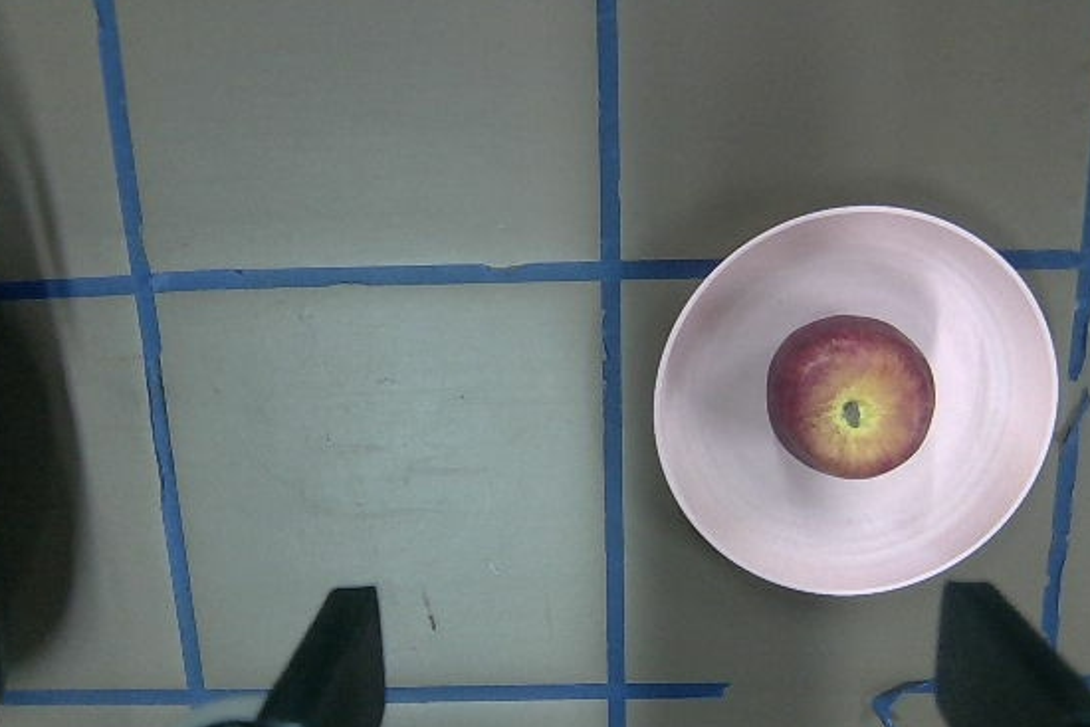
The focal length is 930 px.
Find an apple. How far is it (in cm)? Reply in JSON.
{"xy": [849, 381], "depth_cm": 40.9}
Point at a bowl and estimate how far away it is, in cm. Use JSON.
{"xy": [805, 529], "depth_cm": 49.3}
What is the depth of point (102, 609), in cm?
51.6
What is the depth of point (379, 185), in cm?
46.1
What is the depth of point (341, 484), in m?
0.498
